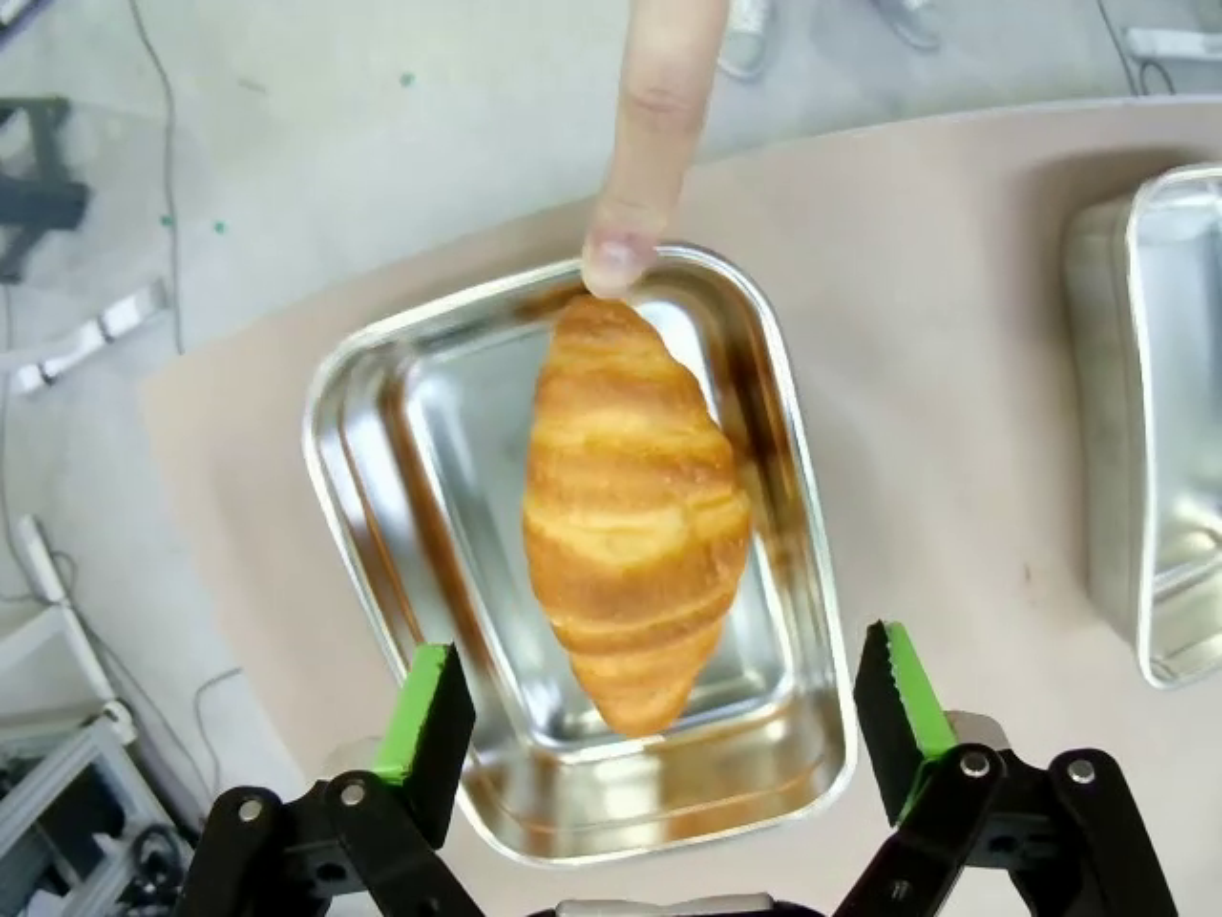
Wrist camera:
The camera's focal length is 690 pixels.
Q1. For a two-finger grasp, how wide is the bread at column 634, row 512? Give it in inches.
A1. Approximately 2.6 inches.

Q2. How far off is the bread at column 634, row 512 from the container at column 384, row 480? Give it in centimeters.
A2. Roughly 7.7 centimeters in a straight line.

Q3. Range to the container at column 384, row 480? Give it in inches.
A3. 8.0 inches from the camera.

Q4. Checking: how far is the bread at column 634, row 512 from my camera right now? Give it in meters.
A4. The camera is 0.185 meters from the bread at column 634, row 512.

